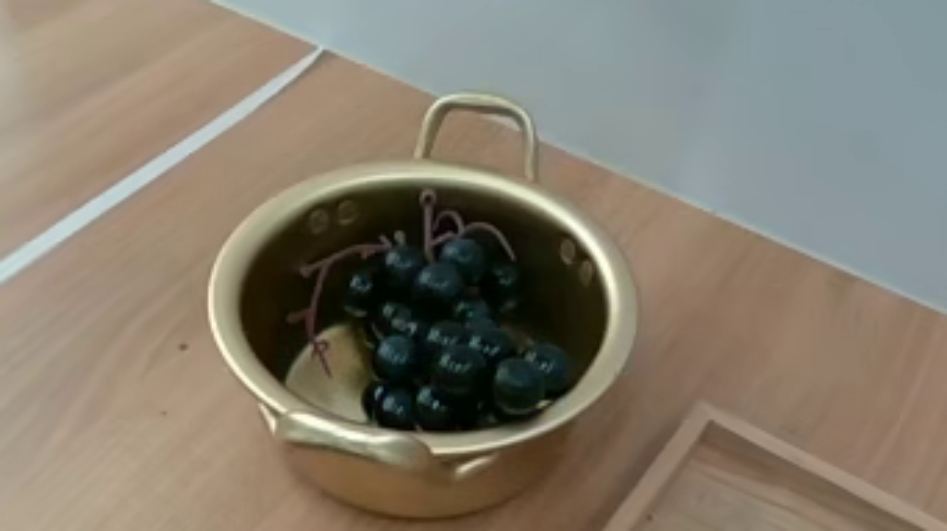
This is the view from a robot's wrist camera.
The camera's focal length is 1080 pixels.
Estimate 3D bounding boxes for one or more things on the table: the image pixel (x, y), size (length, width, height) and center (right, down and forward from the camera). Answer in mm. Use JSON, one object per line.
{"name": "gold metal pot", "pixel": [581, 296], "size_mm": [163, 163, 93], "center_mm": [-22, 27, 436]}

